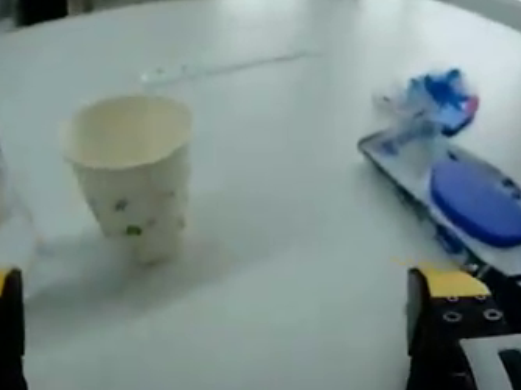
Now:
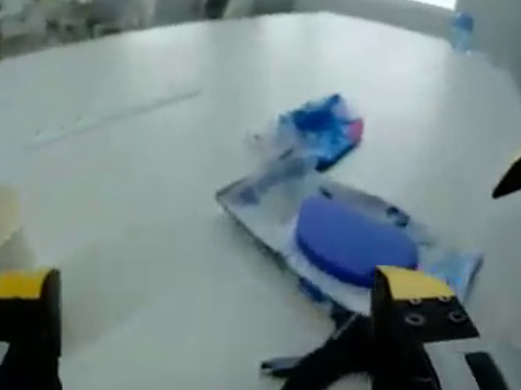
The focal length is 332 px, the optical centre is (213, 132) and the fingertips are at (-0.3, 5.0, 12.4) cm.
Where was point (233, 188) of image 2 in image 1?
[375, 138]
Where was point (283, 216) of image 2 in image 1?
[418, 170]
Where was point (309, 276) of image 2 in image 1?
[449, 226]
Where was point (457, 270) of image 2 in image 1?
out of view
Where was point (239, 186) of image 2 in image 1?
[380, 137]
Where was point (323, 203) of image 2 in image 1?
[451, 165]
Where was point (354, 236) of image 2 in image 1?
[480, 198]
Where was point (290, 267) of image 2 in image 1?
[431, 216]
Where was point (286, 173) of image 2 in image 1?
[420, 132]
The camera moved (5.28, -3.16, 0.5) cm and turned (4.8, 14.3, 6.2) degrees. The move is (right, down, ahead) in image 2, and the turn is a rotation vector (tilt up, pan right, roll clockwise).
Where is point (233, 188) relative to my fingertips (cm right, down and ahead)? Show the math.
In image 1: (375, 138)
Lens distortion: too large to triangulate
Estimated depth ~ 27.7 cm
Right of the camera = (x - centre x) * depth / focal length = (233 - 213) * 27.7 / 332 = 1.7 cm
Down from the camera = (y - centre y) * depth / focal length = (188 - 132) * 27.7 / 332 = 4.7 cm
Offset = (right, down, depth) - fingertips = (1.7, 4.7, 27.7) - (-0.3, 5.0, 12.4) = (2.0, -0.3, 15.3) cm
Between the fingers? no
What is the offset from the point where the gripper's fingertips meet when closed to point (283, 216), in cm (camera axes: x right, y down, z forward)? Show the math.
In image 1: (418, 170)
Lens distortion: too large to triangulate
Estimated depth ~ 26.4 cm
Right of the camera ~ 5.8 cm
Down from the camera ~ 6.9 cm
Offset = (right, down, depth) - fingertips = (5.8, 6.9, 26.4) - (-0.3, 5.0, 12.4) = (6.1, 1.9, 14.0) cm
Between the fingers? no
